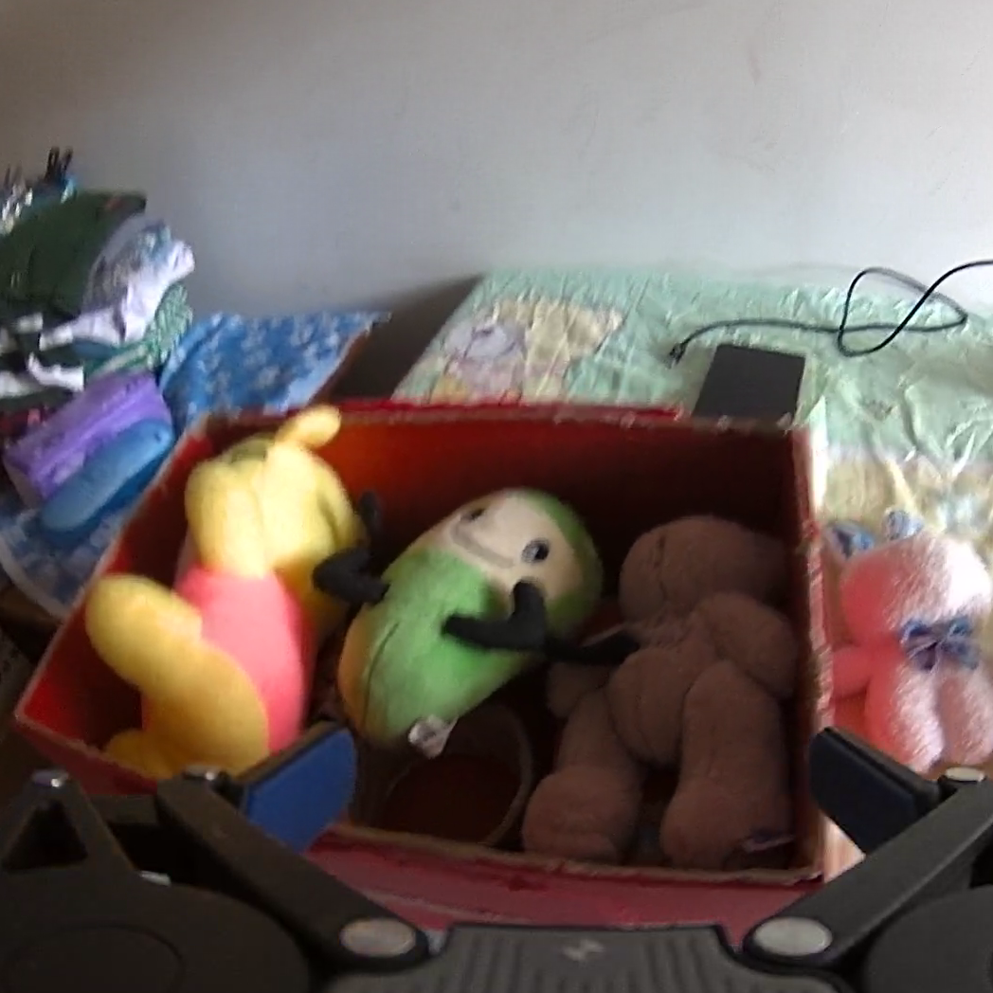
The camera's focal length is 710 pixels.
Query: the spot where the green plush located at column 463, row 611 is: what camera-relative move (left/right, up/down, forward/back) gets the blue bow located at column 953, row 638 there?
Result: left 21.6 cm / up 1.9 cm / back 5.5 cm
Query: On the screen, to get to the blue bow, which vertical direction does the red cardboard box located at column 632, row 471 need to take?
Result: down
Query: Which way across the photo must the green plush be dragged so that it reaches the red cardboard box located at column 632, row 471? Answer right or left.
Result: right
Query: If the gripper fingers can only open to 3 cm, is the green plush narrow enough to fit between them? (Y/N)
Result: N
